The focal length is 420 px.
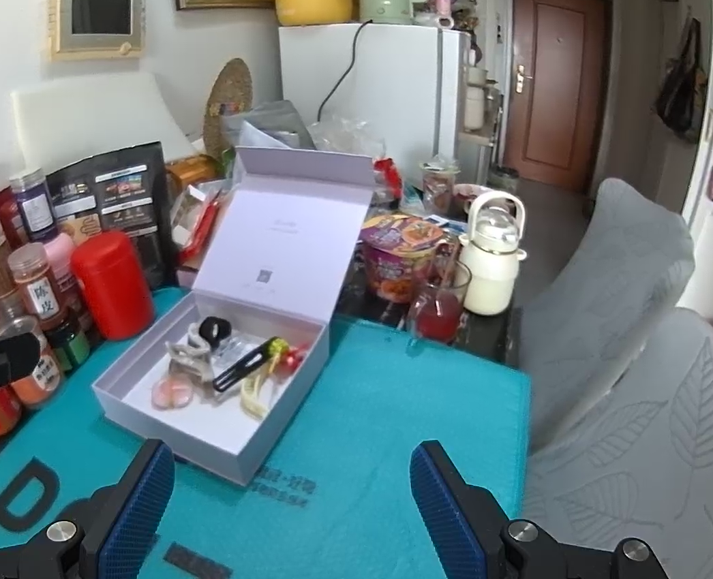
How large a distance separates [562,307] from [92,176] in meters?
0.953

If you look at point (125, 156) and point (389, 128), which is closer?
point (125, 156)

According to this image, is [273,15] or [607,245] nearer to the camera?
[607,245]

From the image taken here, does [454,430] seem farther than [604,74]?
No

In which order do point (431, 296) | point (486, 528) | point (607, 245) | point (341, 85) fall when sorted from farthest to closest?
point (341, 85), point (607, 245), point (431, 296), point (486, 528)

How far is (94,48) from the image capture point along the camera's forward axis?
0.577m

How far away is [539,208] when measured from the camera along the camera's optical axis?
10.144 ft

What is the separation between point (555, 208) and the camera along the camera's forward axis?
10.418 ft

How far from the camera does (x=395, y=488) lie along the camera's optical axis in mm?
407

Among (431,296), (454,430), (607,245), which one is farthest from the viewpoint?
(607,245)

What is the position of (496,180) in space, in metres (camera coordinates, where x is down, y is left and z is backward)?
(-0.777, -1.005, -2.806)

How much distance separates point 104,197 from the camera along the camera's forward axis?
1.882 feet

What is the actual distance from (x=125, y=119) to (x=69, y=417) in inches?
22.84

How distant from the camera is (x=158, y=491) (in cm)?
9.6

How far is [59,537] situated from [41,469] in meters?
0.471

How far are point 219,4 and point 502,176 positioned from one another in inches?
96.20

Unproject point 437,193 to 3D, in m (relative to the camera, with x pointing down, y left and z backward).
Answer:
(-0.220, -0.189, -0.931)

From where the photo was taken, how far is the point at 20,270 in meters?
0.428

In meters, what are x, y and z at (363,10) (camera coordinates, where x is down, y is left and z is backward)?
(-0.783, -0.051, -0.992)

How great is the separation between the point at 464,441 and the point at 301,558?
0.227 meters

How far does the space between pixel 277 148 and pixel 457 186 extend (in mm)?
545

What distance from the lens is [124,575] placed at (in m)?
0.067

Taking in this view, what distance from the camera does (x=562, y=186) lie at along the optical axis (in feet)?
12.063
